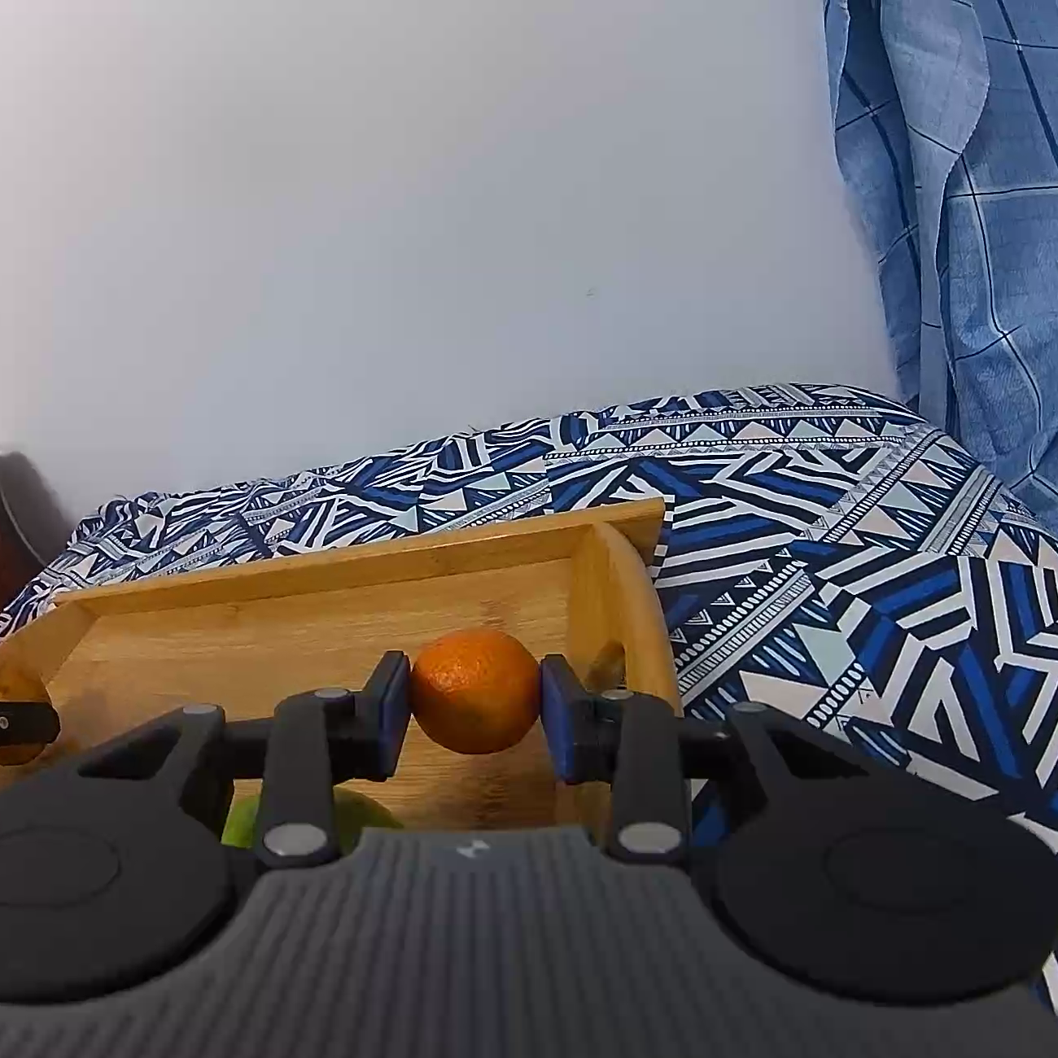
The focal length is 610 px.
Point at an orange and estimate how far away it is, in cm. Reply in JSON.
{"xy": [475, 681], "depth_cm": 12.9}
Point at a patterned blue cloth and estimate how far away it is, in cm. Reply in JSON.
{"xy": [846, 574], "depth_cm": 21.7}
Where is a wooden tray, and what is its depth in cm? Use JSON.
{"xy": [245, 637], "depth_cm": 26.9}
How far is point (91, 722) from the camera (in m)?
0.243
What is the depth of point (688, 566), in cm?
24.9
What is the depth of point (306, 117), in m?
0.394
